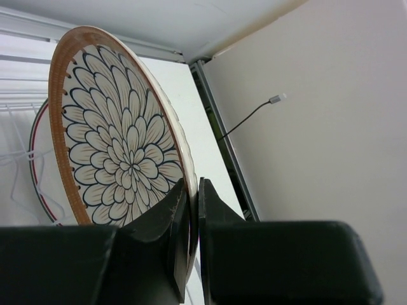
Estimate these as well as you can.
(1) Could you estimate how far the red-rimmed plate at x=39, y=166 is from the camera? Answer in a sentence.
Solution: The camera is separated from the red-rimmed plate at x=39, y=166 by 33.5 cm.
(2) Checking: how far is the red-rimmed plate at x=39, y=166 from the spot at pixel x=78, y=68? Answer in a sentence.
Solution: The distance separating the red-rimmed plate at x=39, y=166 and the spot at pixel x=78, y=68 is roughly 21.0 cm.
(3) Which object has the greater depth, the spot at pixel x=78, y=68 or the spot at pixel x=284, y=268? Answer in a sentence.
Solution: Of the pair the spot at pixel x=78, y=68 and the spot at pixel x=284, y=268, the one farther out is the spot at pixel x=78, y=68.
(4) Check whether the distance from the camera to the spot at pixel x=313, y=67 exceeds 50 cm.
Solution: Yes.
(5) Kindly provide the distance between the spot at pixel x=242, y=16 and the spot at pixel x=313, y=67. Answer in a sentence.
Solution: The distance from the spot at pixel x=242, y=16 to the spot at pixel x=313, y=67 is 27.1 cm.
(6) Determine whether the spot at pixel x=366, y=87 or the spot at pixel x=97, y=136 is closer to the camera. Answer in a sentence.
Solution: Between the spot at pixel x=97, y=136 and the spot at pixel x=366, y=87, the nearer to the camera turns out to be the spot at pixel x=97, y=136.
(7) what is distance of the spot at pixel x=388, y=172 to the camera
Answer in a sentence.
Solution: The spot at pixel x=388, y=172 has a depth from the camera of 72.6 cm.
